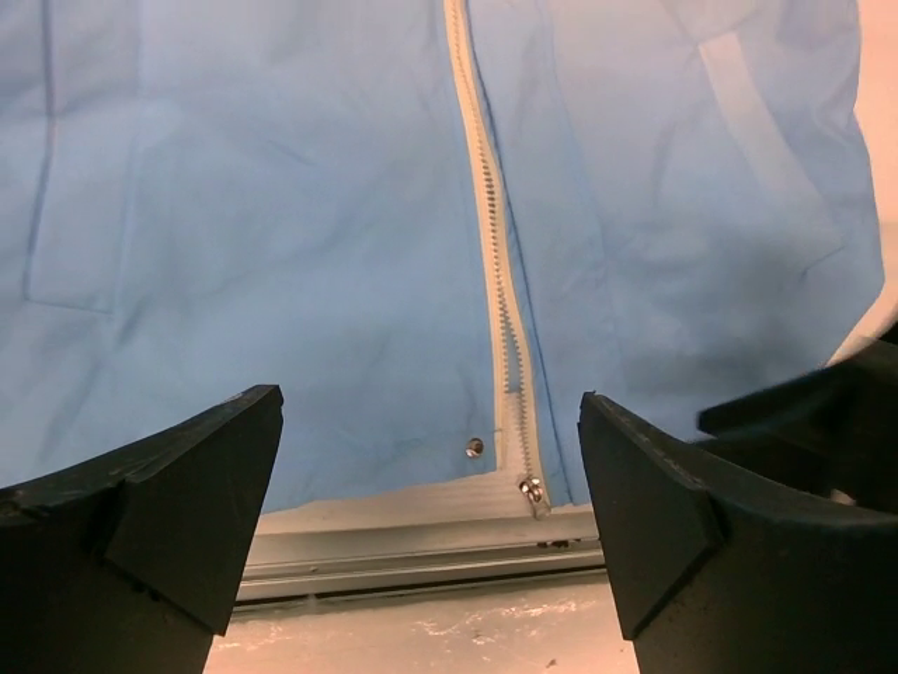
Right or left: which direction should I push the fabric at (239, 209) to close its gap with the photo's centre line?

right

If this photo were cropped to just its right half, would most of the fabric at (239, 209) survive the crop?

no

